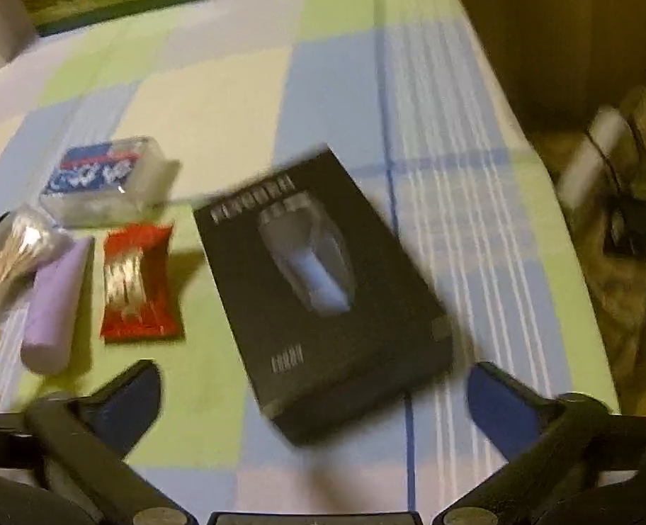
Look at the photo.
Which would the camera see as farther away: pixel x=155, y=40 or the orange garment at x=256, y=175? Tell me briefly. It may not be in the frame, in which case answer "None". None
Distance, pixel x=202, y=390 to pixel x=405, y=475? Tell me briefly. Looks like 10.4 cm.
